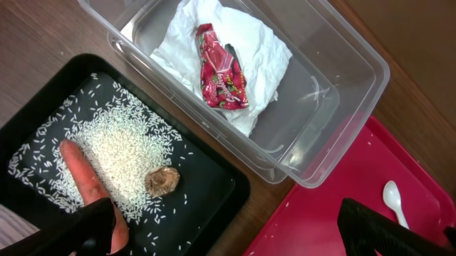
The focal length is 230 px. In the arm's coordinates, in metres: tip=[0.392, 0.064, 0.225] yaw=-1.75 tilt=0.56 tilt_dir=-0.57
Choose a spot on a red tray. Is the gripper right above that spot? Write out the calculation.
Red tray: pixel (300, 231)
Going straight down, the gripper lands at: (188, 162)
Error right in the picture ≈ 0.174 m
Error up in the picture ≈ -0.109 m
Picture right, in the arm's axes = (cos(yaw), sin(yaw)) = (cos(-1.75), sin(-1.75)) = (-0.178, -0.984)
Picture up, in the arm's axes = (-sin(yaw), cos(yaw)) = (0.984, -0.178)
Move = error right × picture right + error up × picture up = 0.174 × (-0.178, -0.984) + (-0.109) × (0.984, -0.178) = (-0.138, -0.152) m
Goal = tip + move = (0.392, 0.064) + (-0.138, -0.152) = (0.254, -0.088) m
Distance to move = √((-0.138)² + (-0.152)²) = 0.205 m
Lined up (within 0.02 m)? 0.205 ≥ 0.02, so no
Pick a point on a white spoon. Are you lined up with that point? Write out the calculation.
White spoon: pixel (392, 195)
Going straight down, the gripper lands at: (188, 162)
Error right in the picture ≈ 0.341 m
Error up in the picture ≈ -0.060 m
Picture right, in the arm's axes = (cos(yaw), sin(yaw)) = (cos(-1.75), sin(-1.75)) = (-0.178, -0.984)
Picture up, in the arm's axes = (-sin(yaw), cos(yaw)) = (0.984, -0.178)
Move = error right × picture right + error up × picture up = 0.341 × (-0.178, -0.984) + (-0.060) × (0.984, -0.178) = (-0.120, -0.325) m
Goal = tip + move = (0.392, 0.064) + (-0.120, -0.325) = (0.272, -0.261) m
Distance to move = √((-0.120)² + (-0.325)²) = 0.346 m
Lined up (within 0.02 m)? 0.346 ≥ 0.02, so no
